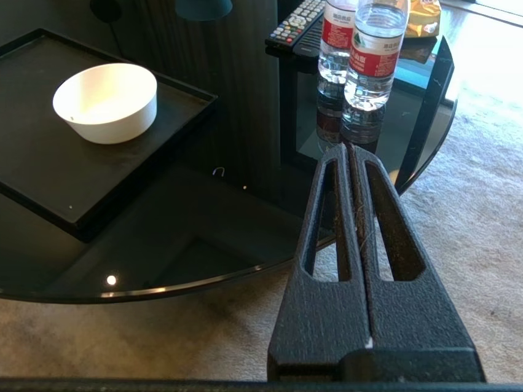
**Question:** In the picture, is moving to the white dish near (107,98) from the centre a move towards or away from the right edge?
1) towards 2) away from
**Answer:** 2)

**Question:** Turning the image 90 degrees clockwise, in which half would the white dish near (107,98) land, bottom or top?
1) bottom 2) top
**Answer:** 2)

